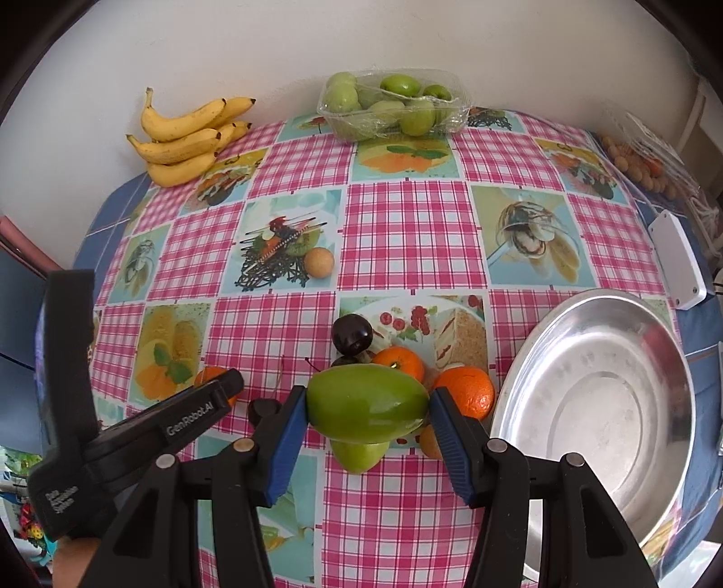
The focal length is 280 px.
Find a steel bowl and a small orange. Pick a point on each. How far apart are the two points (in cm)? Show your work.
Steel bowl: at (598, 382), depth ≈ 16.6 cm
Small orange: at (400, 358), depth ≈ 17.4 cm
Difference in the image plane ≈ 17.4 cm
Depth difference = 17.4 - 16.6 = 0.8 cm
Total distance = √(difference in the image plane² + depth difference²) = √(17.4² + 0.8²) = 17.4 cm
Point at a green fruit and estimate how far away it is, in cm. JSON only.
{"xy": [357, 403], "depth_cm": 10.7}
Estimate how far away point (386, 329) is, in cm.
21.1
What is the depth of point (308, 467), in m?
0.181
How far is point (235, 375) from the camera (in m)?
0.193
